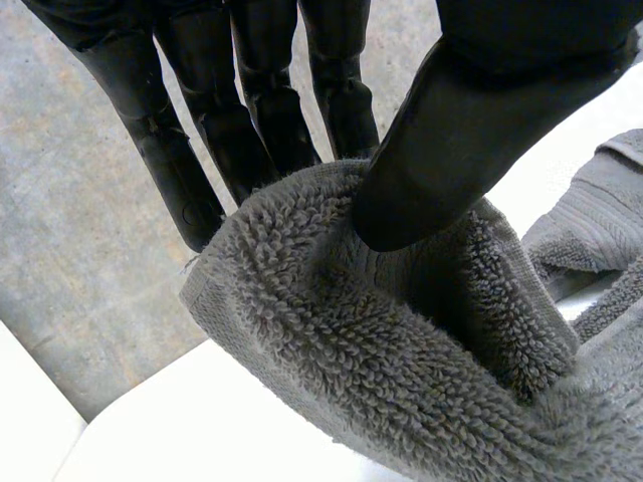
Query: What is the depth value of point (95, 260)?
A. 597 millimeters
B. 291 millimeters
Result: A
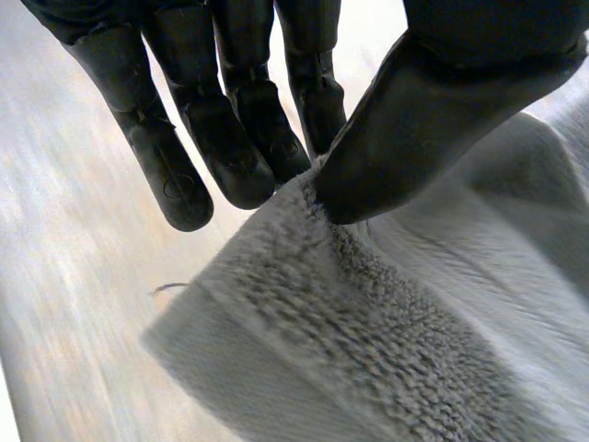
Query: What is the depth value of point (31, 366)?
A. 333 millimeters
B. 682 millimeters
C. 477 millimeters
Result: C
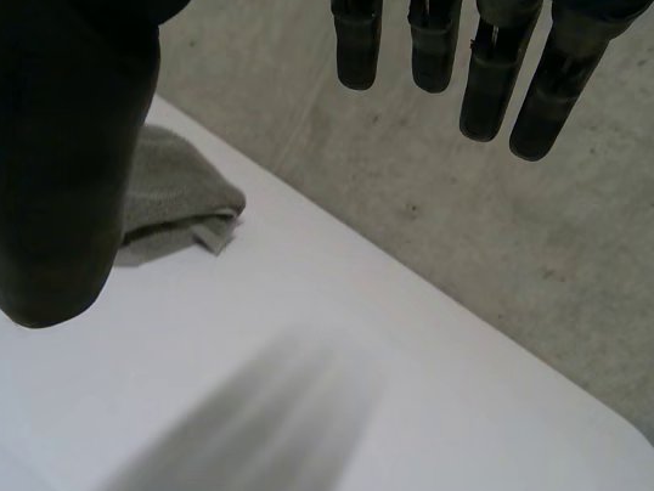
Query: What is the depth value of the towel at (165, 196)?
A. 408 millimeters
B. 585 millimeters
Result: A
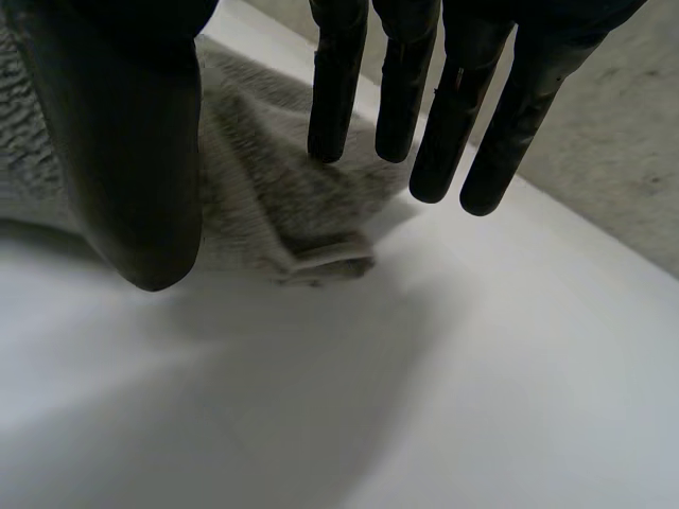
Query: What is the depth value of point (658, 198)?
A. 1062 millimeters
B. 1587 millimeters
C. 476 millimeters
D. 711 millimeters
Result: C
